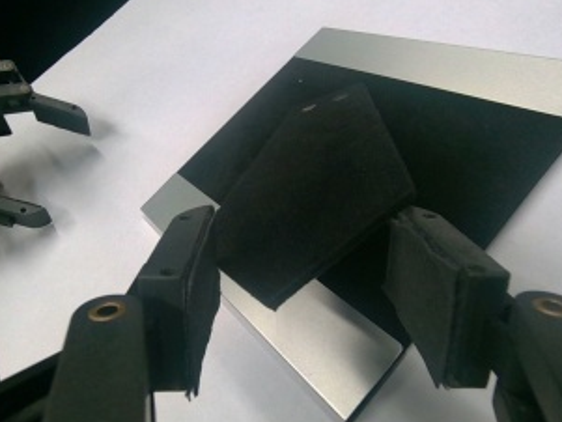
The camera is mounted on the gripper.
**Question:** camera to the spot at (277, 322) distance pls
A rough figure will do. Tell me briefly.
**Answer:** About 15 centimetres.

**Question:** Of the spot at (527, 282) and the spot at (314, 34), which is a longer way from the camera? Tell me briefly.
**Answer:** The spot at (314, 34) is more distant.

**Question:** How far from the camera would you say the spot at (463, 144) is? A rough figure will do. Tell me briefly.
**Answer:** About 17 centimetres.

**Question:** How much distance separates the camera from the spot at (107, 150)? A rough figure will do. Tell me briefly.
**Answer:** That's 29 centimetres.

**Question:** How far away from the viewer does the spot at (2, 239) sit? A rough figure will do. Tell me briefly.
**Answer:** The camera is 28 centimetres from the spot at (2, 239).

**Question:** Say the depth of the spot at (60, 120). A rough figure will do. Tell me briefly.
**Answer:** The spot at (60, 120) sits about 29 centimetres away.

